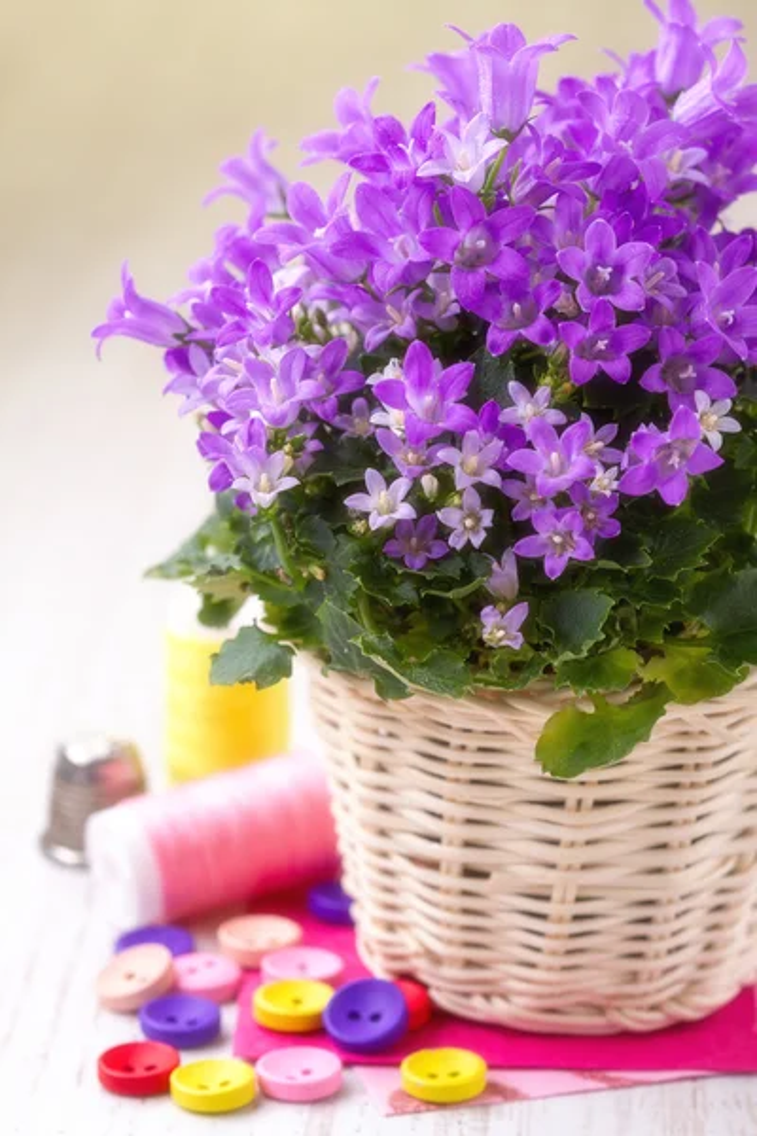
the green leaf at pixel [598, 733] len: 25mm
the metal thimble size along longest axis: 30mm
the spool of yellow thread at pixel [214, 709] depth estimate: 637mm
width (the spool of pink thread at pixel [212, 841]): 26mm
